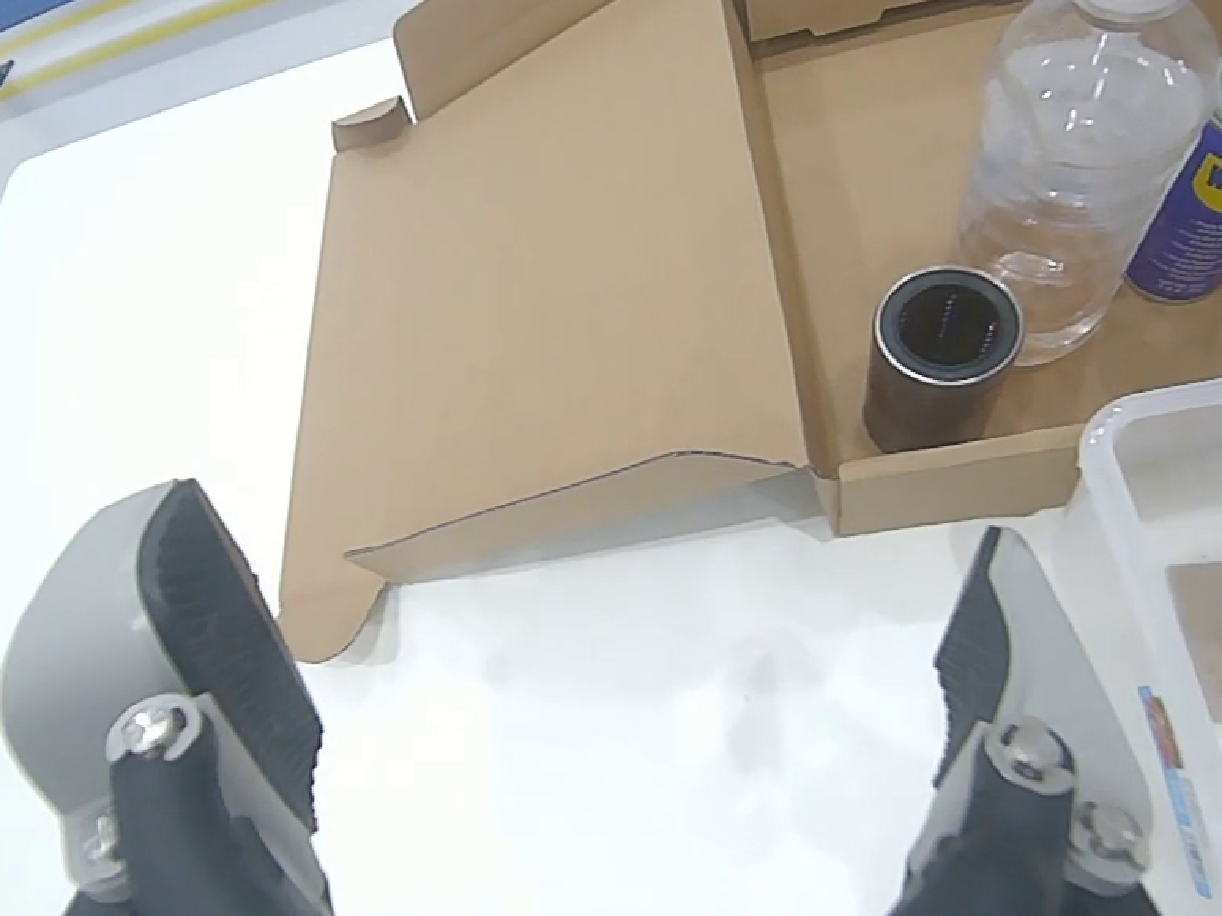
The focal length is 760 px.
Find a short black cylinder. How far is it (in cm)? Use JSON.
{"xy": [948, 328], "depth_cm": 28.7}
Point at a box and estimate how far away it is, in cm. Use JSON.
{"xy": [633, 224], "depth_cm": 34.8}
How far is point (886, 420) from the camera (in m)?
0.304
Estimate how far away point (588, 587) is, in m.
0.344
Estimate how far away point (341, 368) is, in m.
0.421
